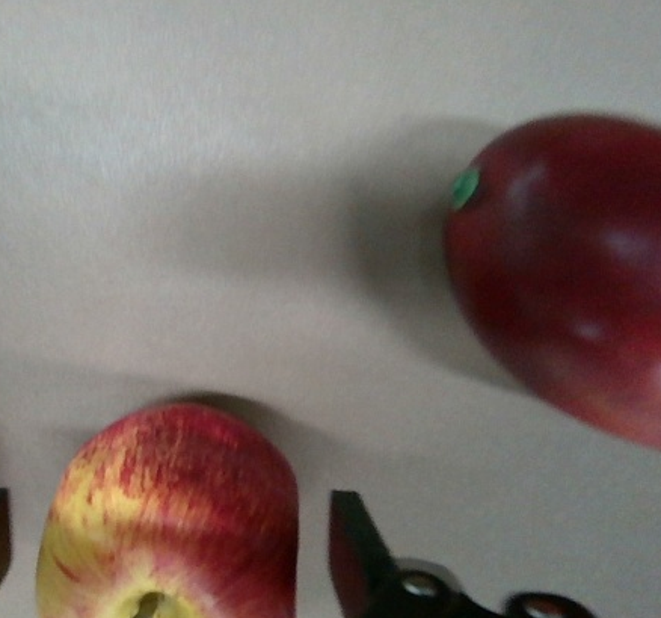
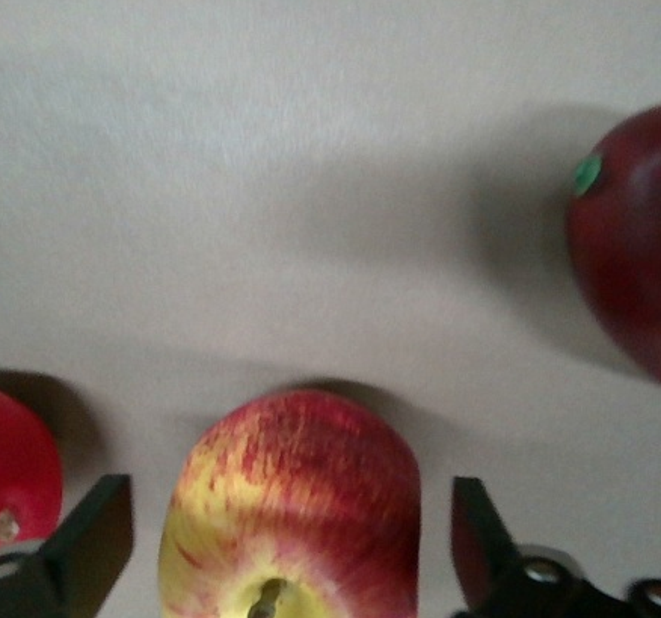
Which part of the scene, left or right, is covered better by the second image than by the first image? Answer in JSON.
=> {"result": "left"}
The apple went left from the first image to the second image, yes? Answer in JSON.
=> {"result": "no"}
